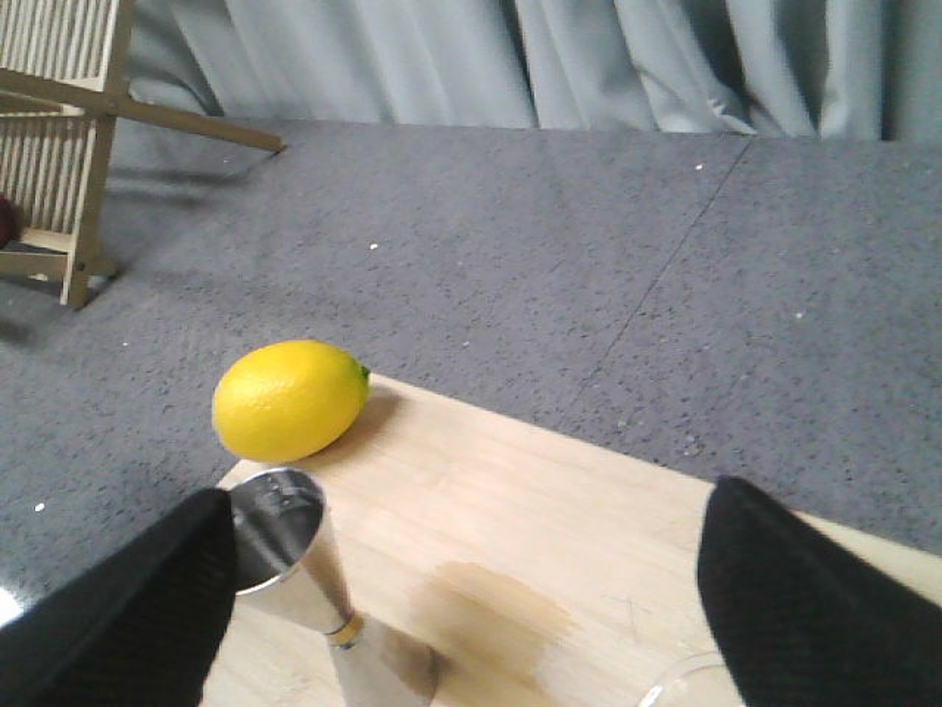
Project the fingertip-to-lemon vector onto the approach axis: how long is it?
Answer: About 9.5 inches along the axis.
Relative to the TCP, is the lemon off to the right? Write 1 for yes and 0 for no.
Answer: 0
